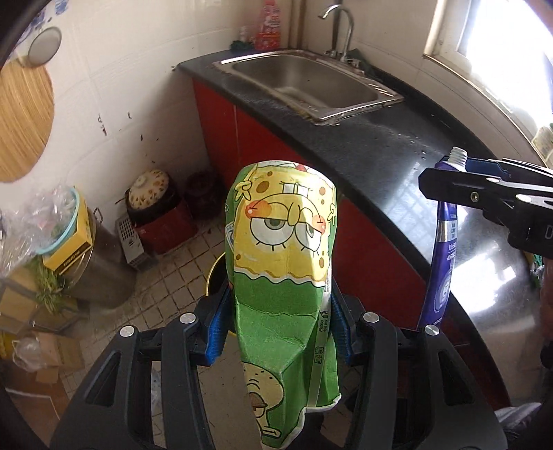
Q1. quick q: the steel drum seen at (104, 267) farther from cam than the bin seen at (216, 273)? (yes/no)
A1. Yes.

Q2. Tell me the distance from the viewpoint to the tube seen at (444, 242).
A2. Its depth is about 107 mm.

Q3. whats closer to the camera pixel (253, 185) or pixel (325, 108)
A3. The closer one is pixel (253, 185).

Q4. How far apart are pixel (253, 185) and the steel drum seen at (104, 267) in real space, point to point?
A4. ~964 mm

